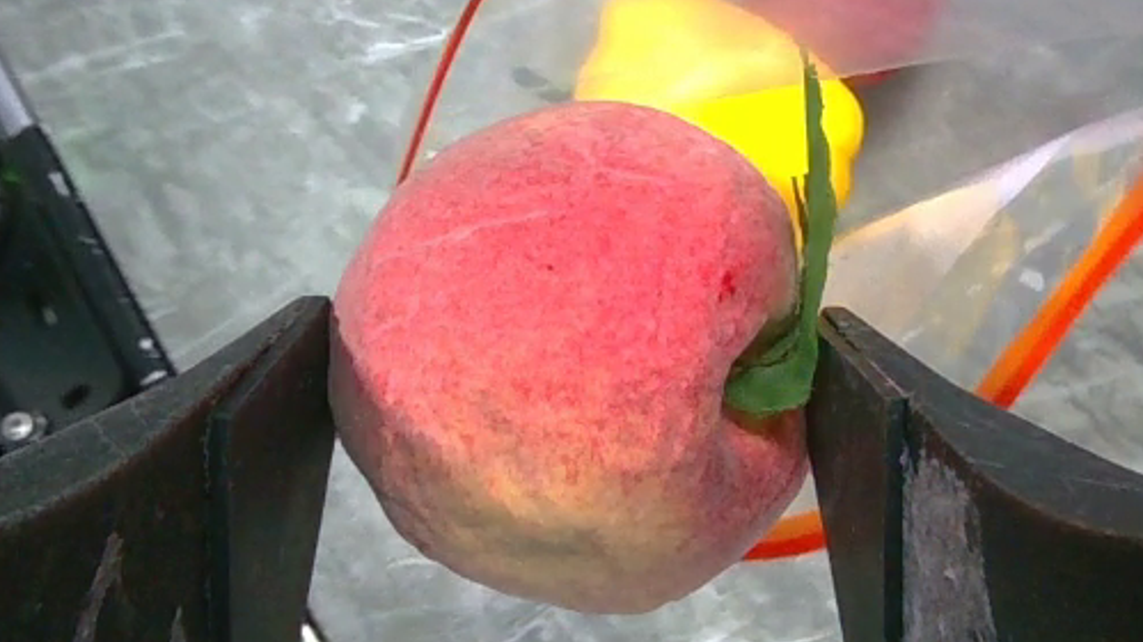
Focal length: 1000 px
| width of the pink-red peach | 2.1 in |
| camera-to-pink-red peach distance | 4.5 in |
